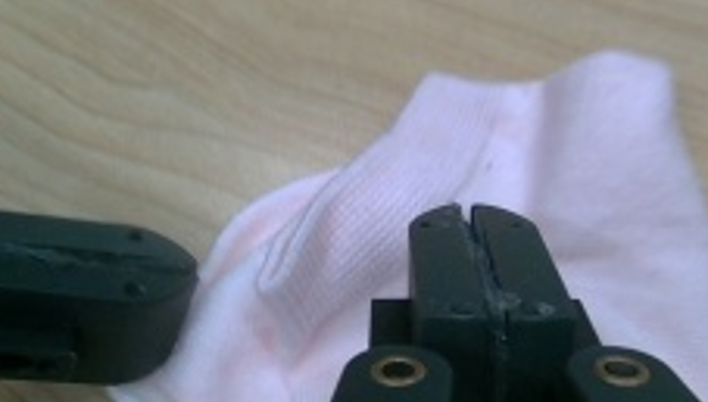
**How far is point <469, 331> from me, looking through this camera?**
approximately 0.075 meters

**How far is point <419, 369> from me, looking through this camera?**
approximately 0.070 meters

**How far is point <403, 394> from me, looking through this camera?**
approximately 0.065 meters

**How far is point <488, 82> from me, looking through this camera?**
approximately 0.150 meters

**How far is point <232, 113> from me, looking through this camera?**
approximately 0.161 meters

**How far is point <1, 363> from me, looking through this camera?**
approximately 0.117 meters

